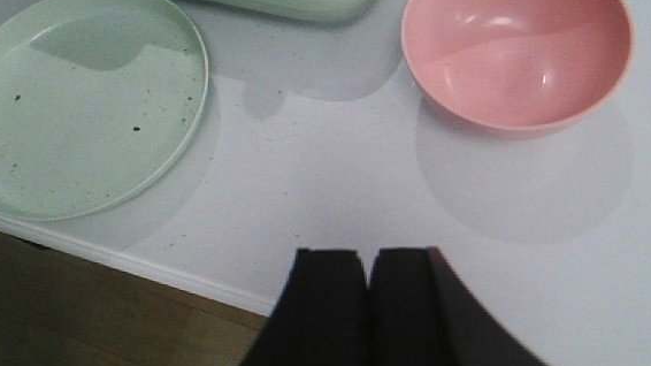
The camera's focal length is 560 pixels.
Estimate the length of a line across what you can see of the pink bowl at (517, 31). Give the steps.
Real span ≈ 13.3 cm
Edge pixels: (401, 38), (633, 38)
Apparent span = 633 - 401 = 232 px
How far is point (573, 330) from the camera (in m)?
0.319
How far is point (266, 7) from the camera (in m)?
0.388
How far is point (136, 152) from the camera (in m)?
0.386
